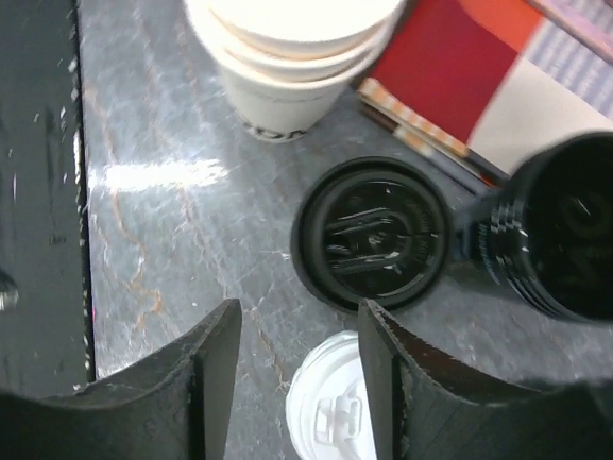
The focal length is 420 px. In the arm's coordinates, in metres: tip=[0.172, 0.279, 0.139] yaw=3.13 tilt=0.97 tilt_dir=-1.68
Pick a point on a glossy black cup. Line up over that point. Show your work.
Glossy black cup: pixel (558, 238)
Going straight down, the gripper lands at: (273, 307)
Offset right in the picture ≈ 0.160 m
Offset up in the picture ≈ 0.040 m
Picture right, in the arm's axes = (cos(yaw), sin(yaw)) = (cos(3.13), sin(3.13)) = (-1.000, 0.012)
Picture up, in the arm's axes = (-sin(yaw), cos(yaw)) = (-0.012, -1.000)
Move = offset right × picture right + offset up × picture up = 0.160 × (-1.000, 0.012) + 0.040 × (-0.012, -1.000) = (-0.160, -0.038) m
Target = tip + move = (0.172, 0.279) + (-0.160, -0.038) = (0.012, 0.241) m
Distance to move = √((-0.160)² + (-0.038)²) = 0.164 m
Already lined up (within 0.02 m)? 0.164 ≥ 0.02, so no
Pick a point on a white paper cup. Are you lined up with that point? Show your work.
White paper cup: pixel (277, 111)
Going straight down, the gripper lands at: (273, 307)
Offset right in the picture ≈ -0.003 m
Offset up in the picture ≈ 0.100 m
Picture right, in the arm's axes = (cos(yaw), sin(yaw)) = (cos(3.13), sin(3.13)) = (-1.000, 0.012)
Picture up, in the arm's axes = (-sin(yaw), cos(yaw)) = (-0.012, -1.000)
Move = offset right × picture right + offset up × picture up = -0.003 × (-1.000, 0.012) + 0.100 × (-0.012, -1.000) = (0.002, -0.100) m
Target = tip + move = (0.172, 0.279) + (0.002, -0.100) = (0.174, 0.179) m
Distance to move = √(0.002² + (-0.100)²) = 0.100 m
Lined up (within 0.02 m)? 0.100 ≥ 0.02, so no
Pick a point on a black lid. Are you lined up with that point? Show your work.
Black lid: pixel (372, 236)
Going straight down, the gripper lands at: (273, 307)
Offset right in the picture ≈ 0.048 m
Offset up in the picture ≈ 0.039 m
Picture right, in the arm's axes = (cos(yaw), sin(yaw)) = (cos(3.13), sin(3.13)) = (-1.000, 0.012)
Picture up, in the arm's axes = (-sin(yaw), cos(yaw)) = (-0.012, -1.000)
Move = offset right × picture right + offset up × picture up = 0.048 × (-1.000, 0.012) + 0.039 × (-0.012, -1.000) = (-0.048, -0.038) m
Target = tip + move = (0.172, 0.279) + (-0.048, -0.038) = (0.124, 0.241) m
Distance to move = √((-0.048)² + (-0.038)²) = 0.061 m
Lined up (within 0.02 m)? 0.061 ≥ 0.02, so no
